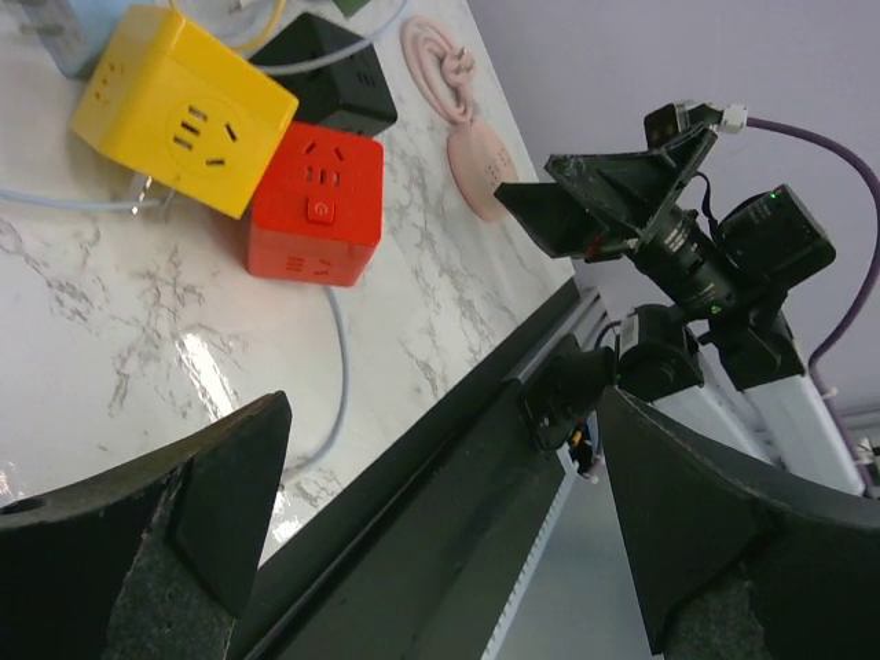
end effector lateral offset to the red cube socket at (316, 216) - left 57 millimetres
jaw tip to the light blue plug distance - 215 millimetres
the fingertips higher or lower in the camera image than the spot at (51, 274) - lower
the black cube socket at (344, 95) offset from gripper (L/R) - left 56 millimetres
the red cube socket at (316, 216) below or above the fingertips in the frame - above
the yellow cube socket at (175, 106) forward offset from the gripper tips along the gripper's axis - 110 millimetres
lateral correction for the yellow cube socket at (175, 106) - left
